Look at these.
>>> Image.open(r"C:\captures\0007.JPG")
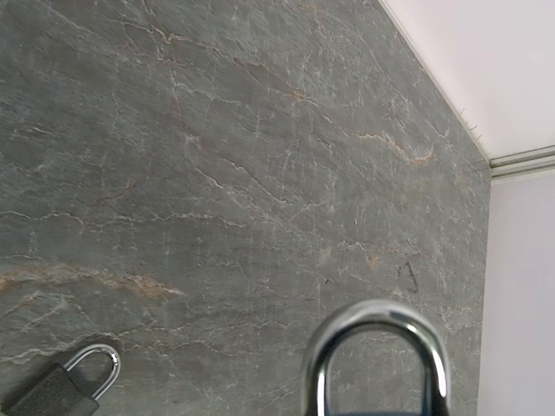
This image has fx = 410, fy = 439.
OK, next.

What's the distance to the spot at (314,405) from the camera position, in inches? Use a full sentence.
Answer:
The photo places the spot at (314,405) at a depth of 3.5 inches.
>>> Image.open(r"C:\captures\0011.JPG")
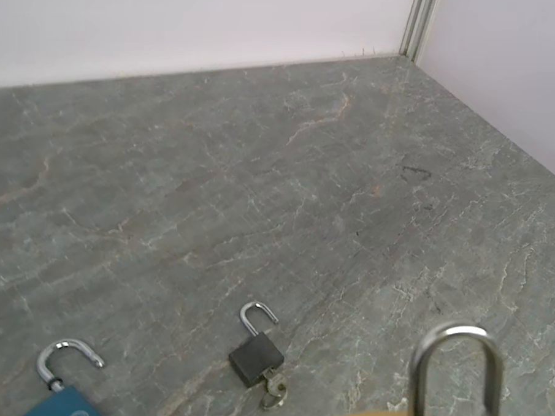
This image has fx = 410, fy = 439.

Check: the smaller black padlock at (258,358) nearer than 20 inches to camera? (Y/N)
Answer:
Y
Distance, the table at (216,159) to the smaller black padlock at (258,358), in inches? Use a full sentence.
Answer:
Measured point to point, the table at (216,159) and the smaller black padlock at (258,358) are 9.7 inches apart.
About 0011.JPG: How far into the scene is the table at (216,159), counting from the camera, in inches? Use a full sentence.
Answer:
In camera coordinates, the table at (216,159) has a depth of 19.9 inches.
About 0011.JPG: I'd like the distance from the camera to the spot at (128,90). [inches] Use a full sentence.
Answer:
The spot at (128,90) lies at roughly 23.0 inches from the camera.
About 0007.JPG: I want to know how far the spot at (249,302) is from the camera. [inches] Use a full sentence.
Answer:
From the lens, the spot at (249,302) is about 13.2 inches away.
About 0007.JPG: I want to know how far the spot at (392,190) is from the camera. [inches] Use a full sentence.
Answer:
From where the picture was taken, the spot at (392,190) is about 19.2 inches away.
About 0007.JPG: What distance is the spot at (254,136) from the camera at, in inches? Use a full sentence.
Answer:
The spot at (254,136) lies at roughly 14.1 inches from the camera.
